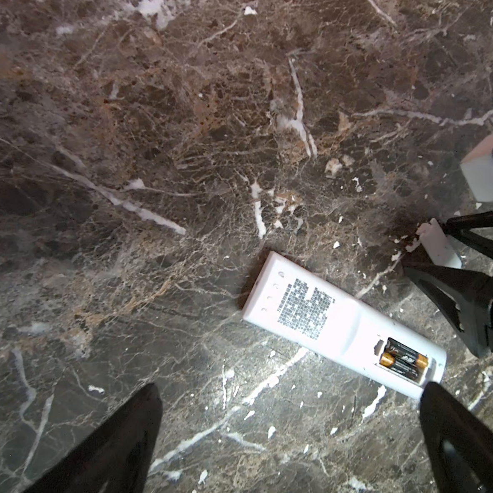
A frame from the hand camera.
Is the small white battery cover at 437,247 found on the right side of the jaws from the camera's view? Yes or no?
yes
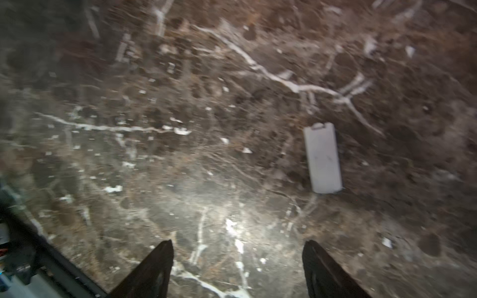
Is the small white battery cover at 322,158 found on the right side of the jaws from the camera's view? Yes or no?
yes
